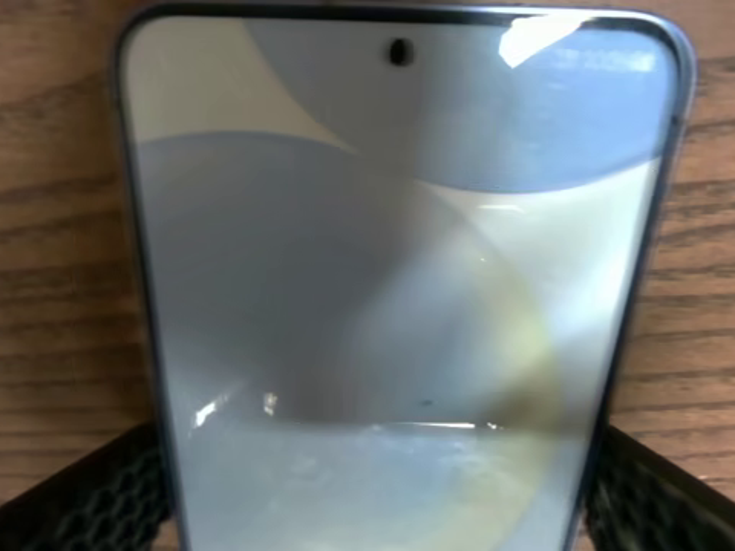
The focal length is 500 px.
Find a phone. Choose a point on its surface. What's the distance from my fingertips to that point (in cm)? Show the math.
Where the fingertips would meet: pixel (361, 452), depth ≈ 9.5 cm
Phone: pixel (400, 161), depth ≈ 6.4 cm
Forward = object depth − fingertip depth = 6.4 − 9.5 = -3.1 cm
Right of the fingertips ≈ 0.5 cm
Down from the fingertips ≈ -4.9 cm
Distance = √(forward² + right² + down²) = √((-3.1)² + 0.5² + (-4.9)²) = 5.8 cm
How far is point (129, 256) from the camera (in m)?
0.082
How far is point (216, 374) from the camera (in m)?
0.079
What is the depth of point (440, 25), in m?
0.059
